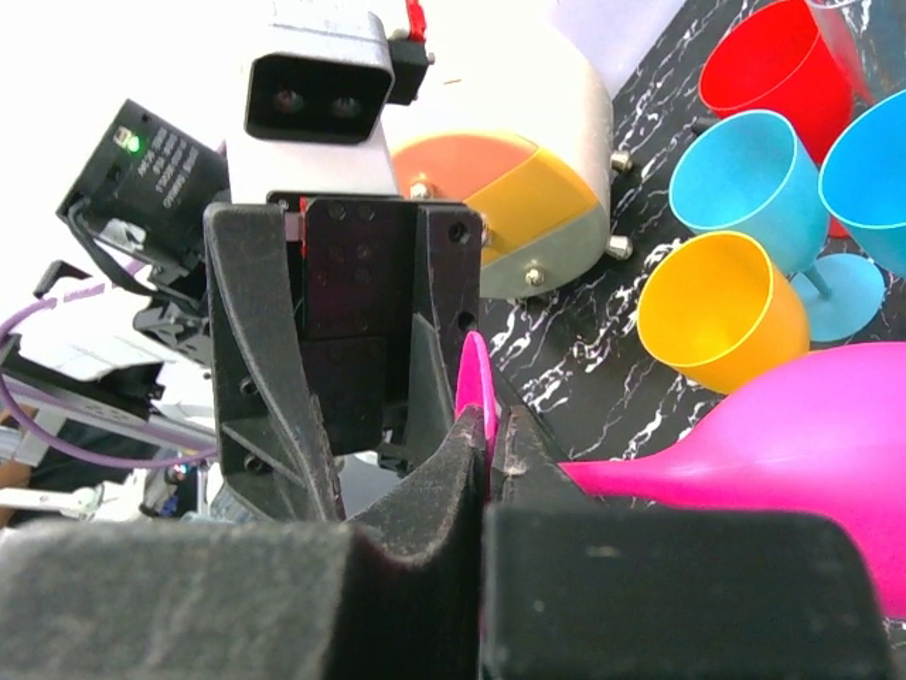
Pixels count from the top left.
Suppose the yellow cup at column 724, row 325 was the goal and the gripper had been traveling to the right as the camera sees it. Has it overshot or stopped short?
Stopped short
A hand reaching in from which edge of the photo is less likely to knock the red cup at column 741, row 78, left or right?
Left
If something struck the red cup at column 741, row 78 on its left as seen in the photo, would the red cup at column 741, row 78 move toward the edge or the middle of the frame?
The edge
Of the right or left border of the picture, which does the yellow cup at column 724, row 325 sit away from?
Left
Which of the red cup at column 741, row 78 or the yellow cup at column 724, row 325 would a wiper moving downward from the image's top border reach sooner?
The red cup
